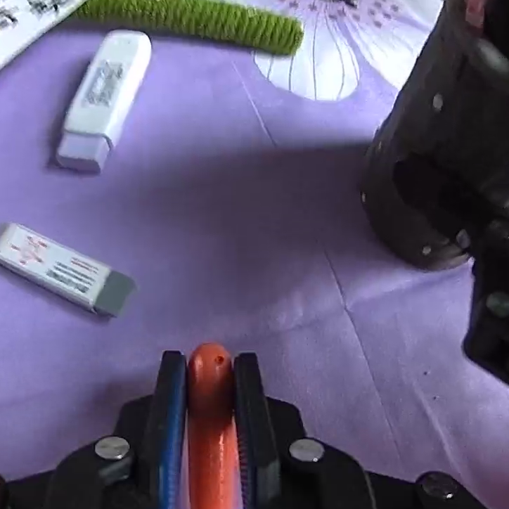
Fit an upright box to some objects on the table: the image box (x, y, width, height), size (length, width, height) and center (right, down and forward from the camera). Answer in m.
- white and gray eraser: [55, 30, 96, 143], [0.076, 0.026, 0.018], [-0.065, -0.070, 0.178] m

